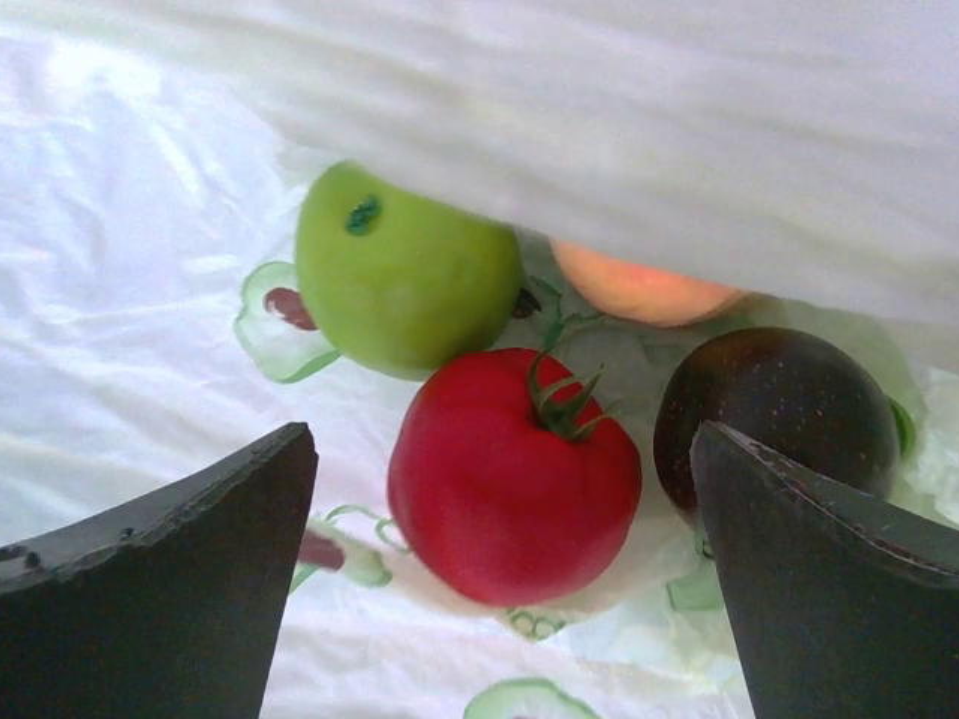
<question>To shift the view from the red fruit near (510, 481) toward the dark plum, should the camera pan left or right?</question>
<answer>right</answer>
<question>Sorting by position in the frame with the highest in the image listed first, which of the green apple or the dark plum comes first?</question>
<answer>the green apple</answer>
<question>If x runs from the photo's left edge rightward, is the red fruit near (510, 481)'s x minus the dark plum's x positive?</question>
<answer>no</answer>
